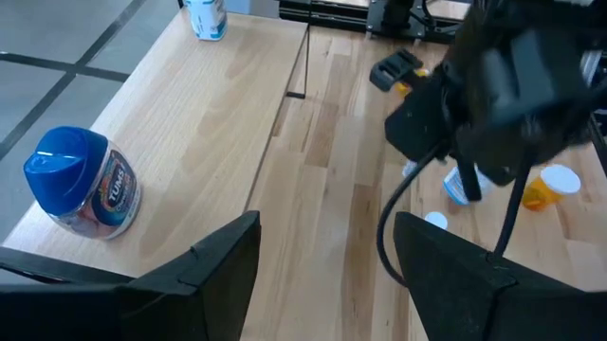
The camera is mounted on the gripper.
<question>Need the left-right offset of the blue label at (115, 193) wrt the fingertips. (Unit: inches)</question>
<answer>Left: 6.3 in</answer>
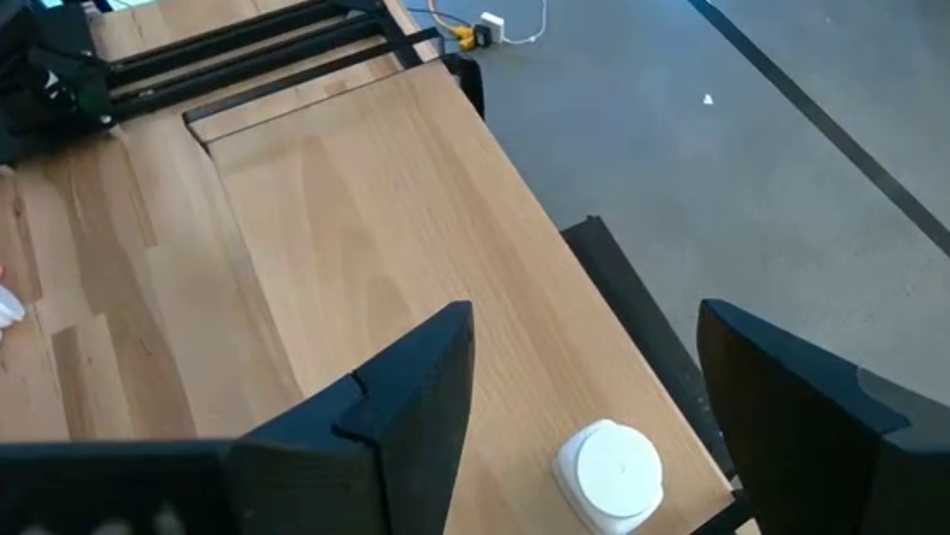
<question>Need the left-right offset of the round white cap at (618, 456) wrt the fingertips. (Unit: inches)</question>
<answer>Right: 0.9 in</answer>
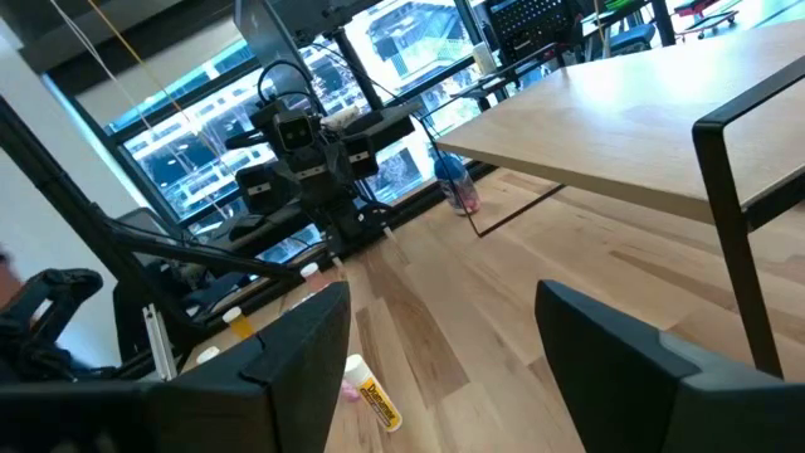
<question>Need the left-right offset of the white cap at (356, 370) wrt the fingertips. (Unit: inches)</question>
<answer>Left: 2.1 in</answer>
